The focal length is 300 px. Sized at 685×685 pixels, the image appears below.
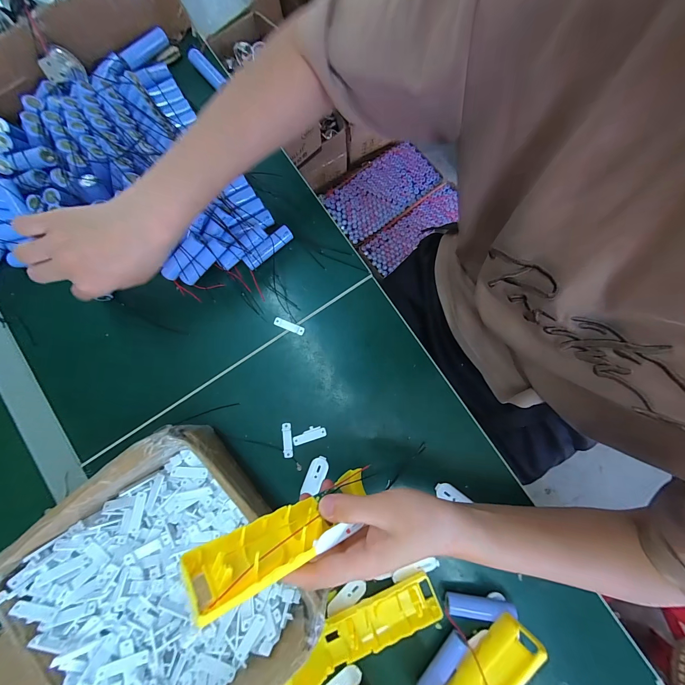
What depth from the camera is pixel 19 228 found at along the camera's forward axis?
0.247 meters

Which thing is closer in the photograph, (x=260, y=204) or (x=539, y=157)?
(x=539, y=157)

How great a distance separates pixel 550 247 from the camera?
0.760 ft

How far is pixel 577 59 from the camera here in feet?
0.484

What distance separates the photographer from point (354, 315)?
14.18 inches

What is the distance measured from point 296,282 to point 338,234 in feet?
0.259

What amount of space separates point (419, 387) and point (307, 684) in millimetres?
307

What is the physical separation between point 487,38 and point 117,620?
1.671 ft

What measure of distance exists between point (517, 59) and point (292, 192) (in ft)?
0.822

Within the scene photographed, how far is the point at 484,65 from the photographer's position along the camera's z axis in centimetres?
18.0

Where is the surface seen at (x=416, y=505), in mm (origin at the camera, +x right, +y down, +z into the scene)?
(56, 124, 229)

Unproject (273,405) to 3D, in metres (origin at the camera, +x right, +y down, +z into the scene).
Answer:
(-0.080, 0.072, 0.347)

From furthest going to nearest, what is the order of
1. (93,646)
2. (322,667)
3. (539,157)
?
(322,667) > (93,646) > (539,157)

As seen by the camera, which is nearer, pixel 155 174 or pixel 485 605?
pixel 155 174

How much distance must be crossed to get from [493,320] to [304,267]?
236 mm

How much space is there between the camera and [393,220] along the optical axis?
1.077 meters

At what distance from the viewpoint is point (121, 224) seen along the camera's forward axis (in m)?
0.244

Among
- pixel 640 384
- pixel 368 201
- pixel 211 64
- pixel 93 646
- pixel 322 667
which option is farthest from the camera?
pixel 368 201

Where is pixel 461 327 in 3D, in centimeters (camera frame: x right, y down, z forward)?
(17.2, -2.2, 43.7)

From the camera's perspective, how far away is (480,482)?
1.225 ft

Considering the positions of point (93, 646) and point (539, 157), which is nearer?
point (539, 157)

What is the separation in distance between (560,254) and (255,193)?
1.051ft

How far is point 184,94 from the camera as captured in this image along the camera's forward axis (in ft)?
1.269
